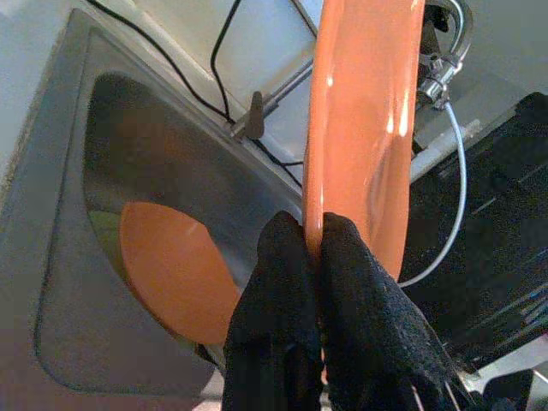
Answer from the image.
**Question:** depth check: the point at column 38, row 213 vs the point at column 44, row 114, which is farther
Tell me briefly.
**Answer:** The point at column 44, row 114 is the more distant one.

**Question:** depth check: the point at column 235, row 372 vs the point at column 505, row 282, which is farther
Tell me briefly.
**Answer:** The point at column 505, row 282 is the more distant one.

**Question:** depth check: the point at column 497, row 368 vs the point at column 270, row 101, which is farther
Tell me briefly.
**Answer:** The point at column 497, row 368 is the more distant one.

